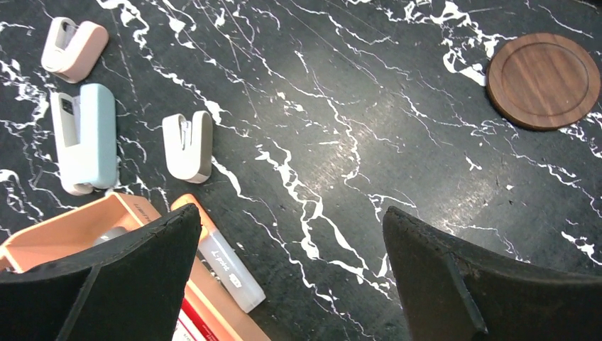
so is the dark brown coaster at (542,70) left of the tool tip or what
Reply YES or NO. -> NO.
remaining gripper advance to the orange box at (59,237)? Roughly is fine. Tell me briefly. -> About 3 centimetres along the axis.
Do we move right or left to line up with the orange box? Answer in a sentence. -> Pretty sure it's left.
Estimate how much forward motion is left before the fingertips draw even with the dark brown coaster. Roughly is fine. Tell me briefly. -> 16 centimetres from the fingertips.
